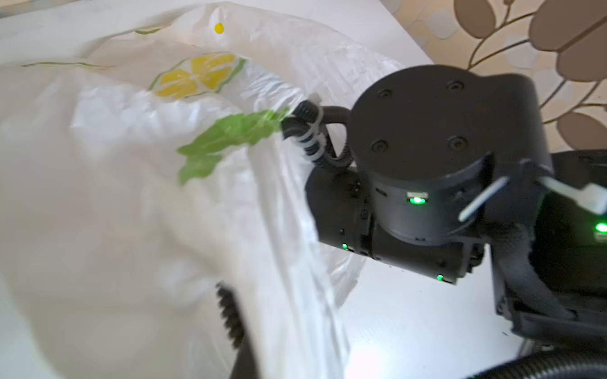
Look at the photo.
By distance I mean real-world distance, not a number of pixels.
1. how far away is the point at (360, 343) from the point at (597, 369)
about 257 mm
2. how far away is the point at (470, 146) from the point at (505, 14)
about 601 mm
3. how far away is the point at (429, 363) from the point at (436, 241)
about 305 mm
